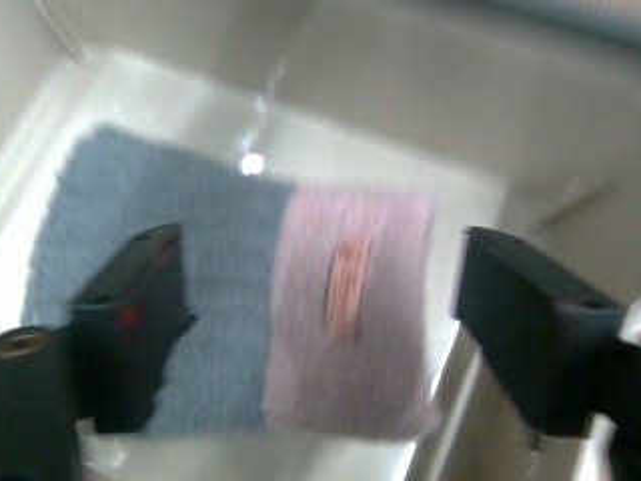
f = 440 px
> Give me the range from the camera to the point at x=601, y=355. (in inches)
3
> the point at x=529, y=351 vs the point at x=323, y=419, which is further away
point at x=323, y=419
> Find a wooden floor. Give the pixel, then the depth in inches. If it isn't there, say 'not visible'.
not visible
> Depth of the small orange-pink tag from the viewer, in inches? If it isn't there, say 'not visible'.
5
